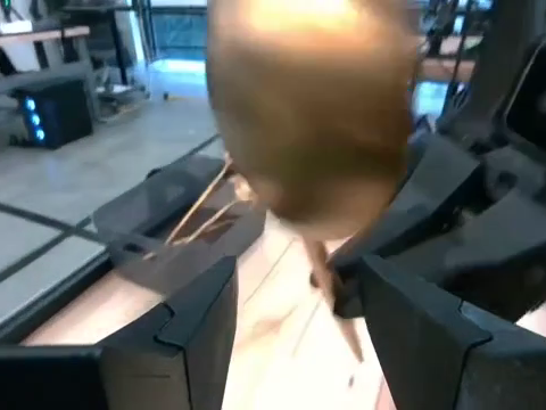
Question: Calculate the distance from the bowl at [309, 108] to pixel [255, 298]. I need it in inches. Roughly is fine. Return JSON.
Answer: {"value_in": 14}

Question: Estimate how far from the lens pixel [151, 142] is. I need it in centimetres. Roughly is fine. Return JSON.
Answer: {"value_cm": 298}

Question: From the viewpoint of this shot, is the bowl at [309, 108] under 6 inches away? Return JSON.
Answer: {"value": true}

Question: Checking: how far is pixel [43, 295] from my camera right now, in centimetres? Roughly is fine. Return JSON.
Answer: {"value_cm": 38}

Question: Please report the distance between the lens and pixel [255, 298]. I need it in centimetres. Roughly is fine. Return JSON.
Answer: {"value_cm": 40}

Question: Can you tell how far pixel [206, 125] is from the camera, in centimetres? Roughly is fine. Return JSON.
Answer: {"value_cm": 333}

